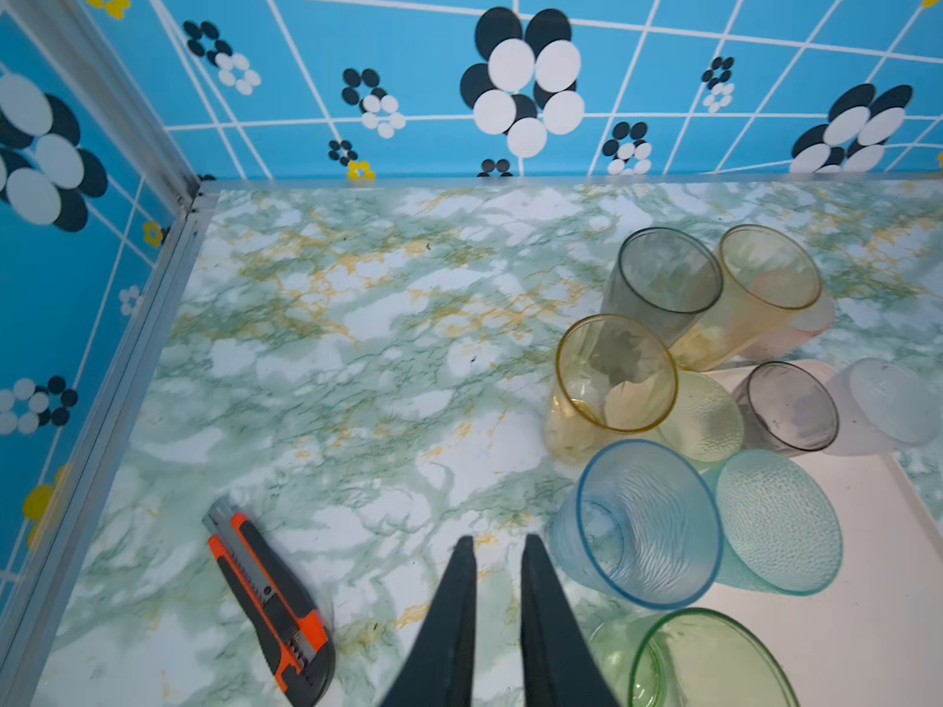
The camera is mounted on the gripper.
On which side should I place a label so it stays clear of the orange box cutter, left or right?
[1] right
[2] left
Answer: [1] right
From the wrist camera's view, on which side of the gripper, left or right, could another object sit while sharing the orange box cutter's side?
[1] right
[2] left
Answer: [2] left
